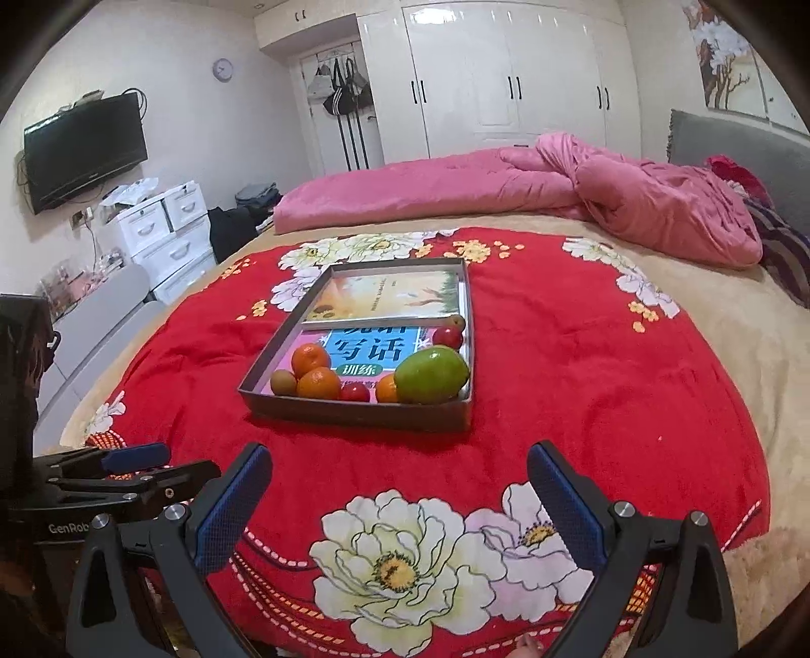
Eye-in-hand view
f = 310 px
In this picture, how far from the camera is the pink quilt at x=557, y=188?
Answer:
67.9 cm
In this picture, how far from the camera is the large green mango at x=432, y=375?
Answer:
23.3 cm
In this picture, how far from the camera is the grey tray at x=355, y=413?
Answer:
26.0 cm
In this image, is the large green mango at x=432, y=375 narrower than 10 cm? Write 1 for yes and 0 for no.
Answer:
1
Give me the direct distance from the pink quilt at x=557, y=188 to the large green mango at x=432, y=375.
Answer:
76.1 cm
